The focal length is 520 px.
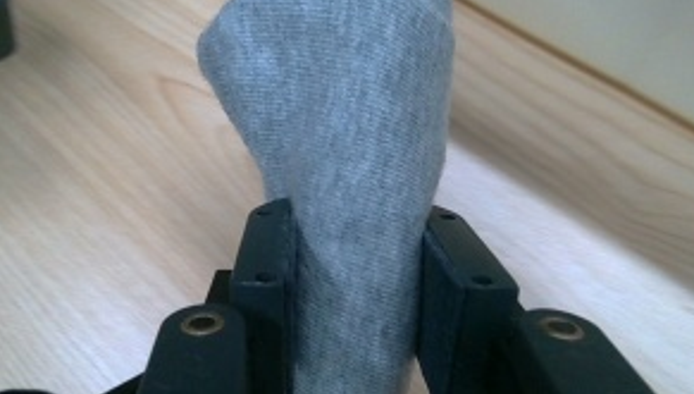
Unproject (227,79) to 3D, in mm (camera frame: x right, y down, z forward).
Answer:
(-22, -21, 93)

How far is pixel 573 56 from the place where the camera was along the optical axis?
160 millimetres

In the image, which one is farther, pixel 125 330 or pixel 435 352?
pixel 125 330

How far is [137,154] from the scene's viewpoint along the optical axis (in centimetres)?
16.8

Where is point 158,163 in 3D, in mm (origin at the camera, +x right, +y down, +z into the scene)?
(-61, -11, 165)

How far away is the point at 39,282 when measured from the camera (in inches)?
6.01

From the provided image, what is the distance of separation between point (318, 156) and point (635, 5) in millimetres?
96

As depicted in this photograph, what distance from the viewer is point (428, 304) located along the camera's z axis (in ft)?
0.285

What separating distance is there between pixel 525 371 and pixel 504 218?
0.088m

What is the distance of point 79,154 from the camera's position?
169 mm

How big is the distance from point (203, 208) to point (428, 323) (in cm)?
9.4

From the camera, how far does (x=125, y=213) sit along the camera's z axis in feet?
0.523

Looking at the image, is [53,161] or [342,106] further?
[53,161]

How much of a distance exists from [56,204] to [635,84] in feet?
0.587

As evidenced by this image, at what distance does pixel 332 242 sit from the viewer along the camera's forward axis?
8.7 cm

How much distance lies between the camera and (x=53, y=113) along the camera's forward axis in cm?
17.7

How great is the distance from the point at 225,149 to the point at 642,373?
13.1 centimetres

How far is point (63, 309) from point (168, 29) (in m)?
0.104

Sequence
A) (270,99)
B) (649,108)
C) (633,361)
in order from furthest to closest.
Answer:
(649,108), (633,361), (270,99)

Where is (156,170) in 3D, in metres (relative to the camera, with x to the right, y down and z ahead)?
(-0.062, -0.008, 0.165)

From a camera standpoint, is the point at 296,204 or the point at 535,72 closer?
the point at 296,204

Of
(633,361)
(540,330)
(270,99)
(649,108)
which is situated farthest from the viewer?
(649,108)

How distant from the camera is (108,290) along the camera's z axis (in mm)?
150
